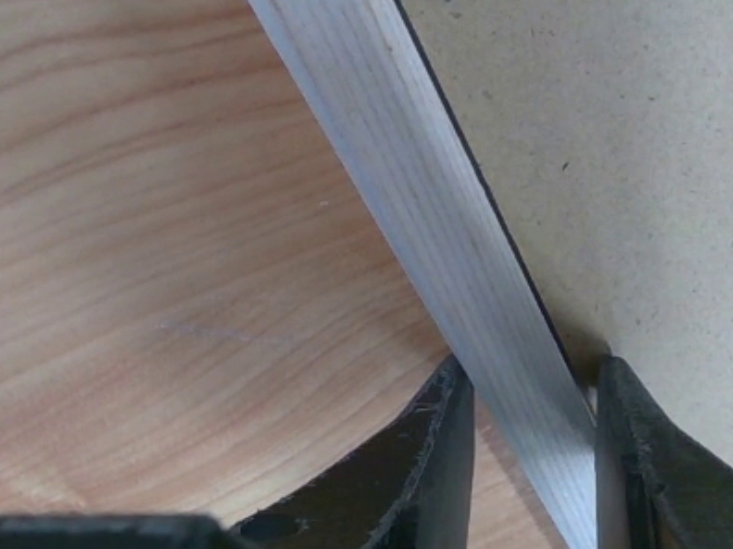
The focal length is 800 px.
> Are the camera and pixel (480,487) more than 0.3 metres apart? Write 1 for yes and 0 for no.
0
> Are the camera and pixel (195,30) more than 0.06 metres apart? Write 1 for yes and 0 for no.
1
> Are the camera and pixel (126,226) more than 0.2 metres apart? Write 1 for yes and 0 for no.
0
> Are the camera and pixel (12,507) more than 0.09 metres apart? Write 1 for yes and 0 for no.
1
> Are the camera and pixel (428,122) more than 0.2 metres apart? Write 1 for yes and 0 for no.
0
